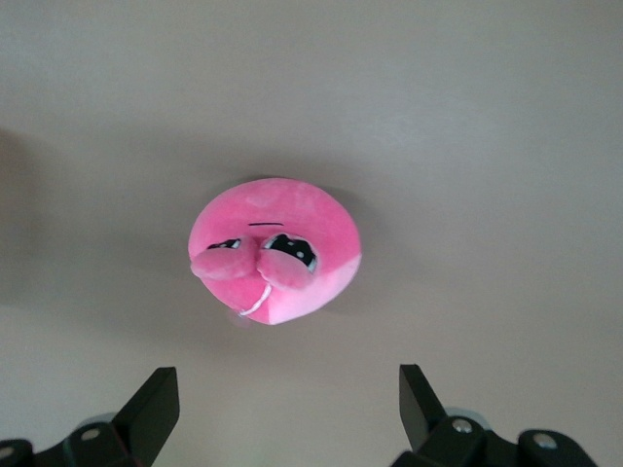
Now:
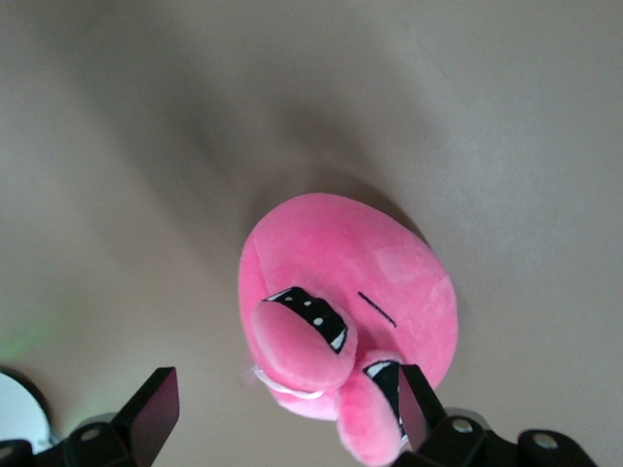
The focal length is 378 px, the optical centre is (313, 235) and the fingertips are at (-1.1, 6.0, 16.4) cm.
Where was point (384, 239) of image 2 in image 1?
[247, 192]
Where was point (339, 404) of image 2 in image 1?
[260, 271]
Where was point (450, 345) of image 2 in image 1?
[337, 215]
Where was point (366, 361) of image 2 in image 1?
[262, 244]
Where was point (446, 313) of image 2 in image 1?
[316, 200]
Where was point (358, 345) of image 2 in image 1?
[254, 241]
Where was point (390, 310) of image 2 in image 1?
[273, 219]
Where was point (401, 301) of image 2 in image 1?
[277, 211]
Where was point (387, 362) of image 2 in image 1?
[275, 237]
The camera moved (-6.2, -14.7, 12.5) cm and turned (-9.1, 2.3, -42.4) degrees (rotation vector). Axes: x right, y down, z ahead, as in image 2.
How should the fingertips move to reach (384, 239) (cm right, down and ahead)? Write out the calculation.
In image 1: (247, 192)
Lens distortion: small
Corrected for the turn = (247, 192) rotated by (9.1, -2.3, 42.4) degrees = (300, 94)
Shift in y = 94 − 239 = -145 px
Pixels from centre = 94 − 235 = -141 px
Depth = (focal length × move down − pixels from centre × move ahead) / shift = (378 × (-14.7) − (-141) × 12.5) / (-145) = (-5556.6 − (-1762.5)) / (-145) = -3794.1 / (-145) = 26.2 cm
Right of the camera = (x − centre x) × depth / focal length = (384 − 313) × 26.2 / 378 = 4.9 cm
Down from the camera = (y − centre y) × depth / focal length = (239 − 235) × 26.2 / 378 = 0.3 cm
Offset = (right, down, depth) − fingertips = (4.9, 0.3, 26.2) − (-1.1, 6.0, 16.4) = (6.0, -5.7, 9.8) cm
Would the fingertips close on that exact spot? no
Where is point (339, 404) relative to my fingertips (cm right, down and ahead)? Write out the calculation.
In image 1: (260, 271)
Lens distortion: small
Corrected for the turn = (260, 271) rotated by (9.1, -2.3, 42.4) degrees = (256, 165)
Shift in y = 165 − 404 = -239 px
Pixels from centre = 165 − 235 = -70 px
Depth = (focal length × move down − pixels from centre × move ahead) / shift = (378 × (-14.7) − (-70) × 12.5) / (-239) = (-5556.6 − (-875)) / (-239) = -4681.6 / (-239) = 19.6 cm
Right of the camera = (x − centre x) × depth / focal length = (339 − 313) × 19.6 / 378 = 1.3 cm
Down from the camera = (y − centre y) × depth / focal length = (404 − 235) × 19.6 / 378 = 8.8 cm
Offset = (right, down, depth) − fingertips = (1.3, 8.8, 19.6) − (-1.1, 6.0, 16.4) = (2.4, 2.8, 3.2) cm
Would the fingertips close on that exact spot? no
